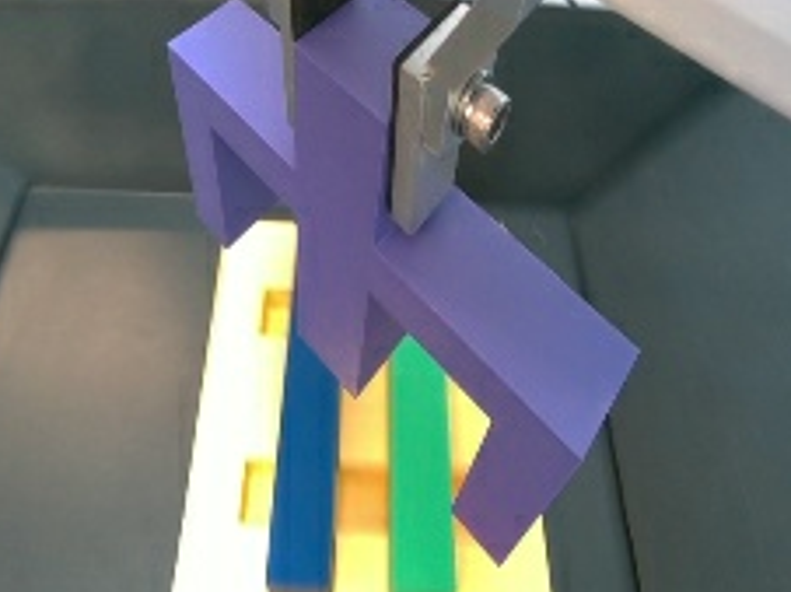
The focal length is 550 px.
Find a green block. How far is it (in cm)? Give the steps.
Position in the image: (421, 537)
Opposite edges: (390, 471), (449, 471)
Size in pixels = 449 - 390 = 59 px
True size ~ 3.6 cm
Distance = focal length * true size / size in pixels = 550 * 3.6 / 59 = 33.6 cm
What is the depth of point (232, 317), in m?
0.412
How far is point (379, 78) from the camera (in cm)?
12.5
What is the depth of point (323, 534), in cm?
31.6
